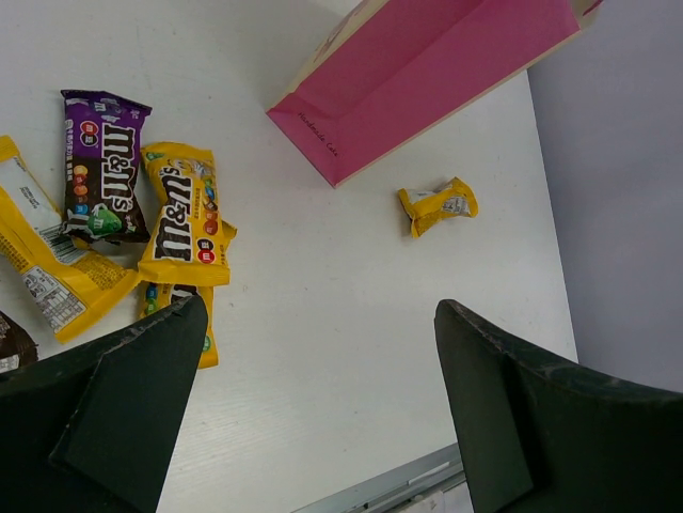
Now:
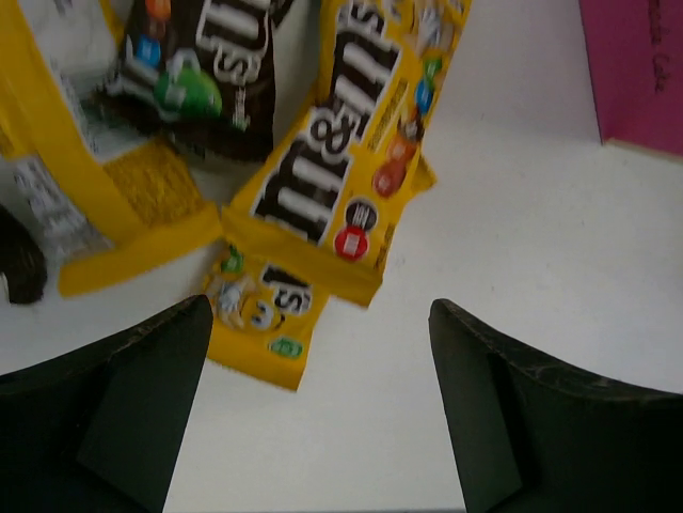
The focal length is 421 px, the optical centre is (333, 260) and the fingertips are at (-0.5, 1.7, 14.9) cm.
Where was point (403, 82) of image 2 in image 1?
[198, 189]
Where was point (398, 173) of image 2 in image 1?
[214, 224]
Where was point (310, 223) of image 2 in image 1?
[183, 252]
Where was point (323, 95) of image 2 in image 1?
[165, 201]
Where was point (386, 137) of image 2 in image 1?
[201, 211]
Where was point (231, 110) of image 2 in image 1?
[125, 224]
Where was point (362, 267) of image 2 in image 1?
[216, 265]
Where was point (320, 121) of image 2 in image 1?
[169, 209]
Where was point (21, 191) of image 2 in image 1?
[30, 287]
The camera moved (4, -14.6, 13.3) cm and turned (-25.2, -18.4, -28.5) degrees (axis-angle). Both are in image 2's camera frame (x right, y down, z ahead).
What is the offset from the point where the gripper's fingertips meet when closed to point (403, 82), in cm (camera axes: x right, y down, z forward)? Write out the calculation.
Match in image 1: (198, 189)
Lens distortion: small
Without the rotation = (198, 189) rotated by (25.2, 18.4, 28.5) degrees = (431, -54)
Parallax in y = -54 - 82 = -136 px
Pixels from centre = -54 - 260 = -314 px
Depth = (focal length * move down - pixels from centre * move ahead) / parallax = (421 * (-14.6) - (-314) * 13.3) / (-136) = (-6146.6 - (-4176.2)) / (-136) = -1970.4 / (-136) = 14.5 cm
Right of the camera = (x - centre x) * depth / focal length = (403 - 333) * 14.5 / 421 = 2.4 cm
Down from the camera = (y - centre y) * depth / focal length = (82 - 260) * 14.5 / 421 = -6.1 cm
Offset = (right, down, depth) - fingertips = (2.4, -6.1, 14.5) - (-0.5, 1.7, 14.9) = (2.9, -7.8, -0.4) cm
Between the fingers? no
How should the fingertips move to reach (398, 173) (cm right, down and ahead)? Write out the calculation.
Match in image 1: (214, 224)
Lens distortion: small
Without the rotation = (214, 224) rotated by (25.2, 18.4, 28.5) degrees = (427, -1)
Parallax in y = -1 - 173 = -174 px
Pixels from centre = -1 - 260 = -261 px
Depth = (focal length * move down - pixels from centre * move ahead) / parallax = (421 * (-14.6) - (-261) * 13.3) / (-174) = (-6146.6 - (-3471.3)) / (-174) = -2675.3 / (-174) = 15.4 cm
Right of the camera = (x - centre x) * depth / focal length = (398 - 333) * 15.4 / 421 = 2.4 cm
Down from the camera = (y - centre y) * depth / focal length = (173 - 260) * 15.4 / 421 = -3.2 cm
Offset = (right, down, depth) - fingertips = (2.4, -3.2, 15.4) - (-0.5, 1.7, 14.9) = (2.9, -4.9, 0.5) cm
Between the fingers? no
